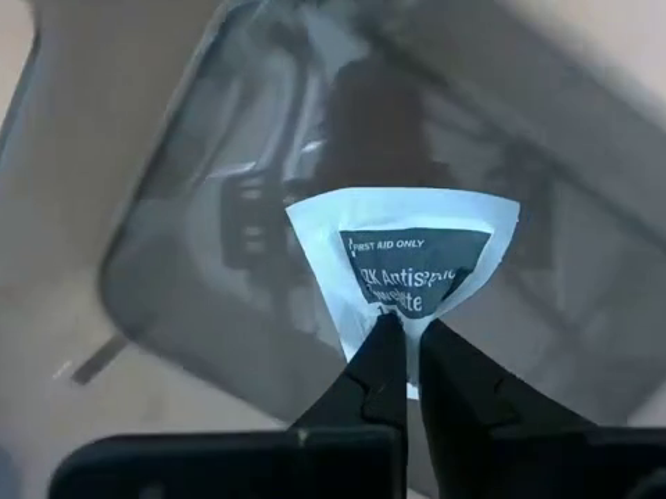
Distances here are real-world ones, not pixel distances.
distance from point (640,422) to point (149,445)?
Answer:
~16.7 cm
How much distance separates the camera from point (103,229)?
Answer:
Looks like 14.0 cm.
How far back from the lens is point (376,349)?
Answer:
That's 8.4 cm.
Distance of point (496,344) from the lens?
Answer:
The depth is 14.0 cm.
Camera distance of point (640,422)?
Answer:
Close to 14.4 cm.
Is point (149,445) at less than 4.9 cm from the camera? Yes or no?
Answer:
Yes
